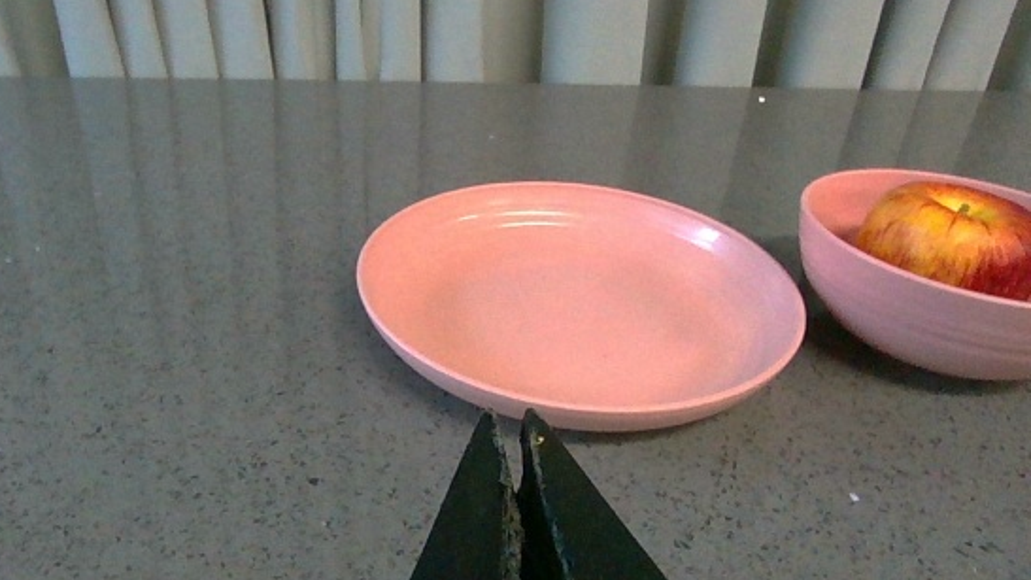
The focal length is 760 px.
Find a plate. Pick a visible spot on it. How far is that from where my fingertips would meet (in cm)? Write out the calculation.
Where the fingertips would meet: pixel (492, 421), depth: about 10.2 cm
Plate: pixel (591, 307), depth: about 35.3 cm
Forward = object depth - fingertip depth = 35.3 - 10.2 = 25.1 cm
Right of the fingertips: about 6.9 cm
Down from the fingertips: about 0.0 cm
Straight-line distance = sqrt(forward^2 + right^2 + down^2) = sqrt(25.1^2 + 6.9^2 + 0.0^2) = 26.0 cm
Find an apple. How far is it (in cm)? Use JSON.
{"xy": [962, 237], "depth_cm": 30.3}
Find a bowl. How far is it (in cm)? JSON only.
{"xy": [952, 331], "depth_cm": 28.0}
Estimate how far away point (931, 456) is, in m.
0.274
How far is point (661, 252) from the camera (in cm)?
38.6
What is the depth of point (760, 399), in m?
0.300
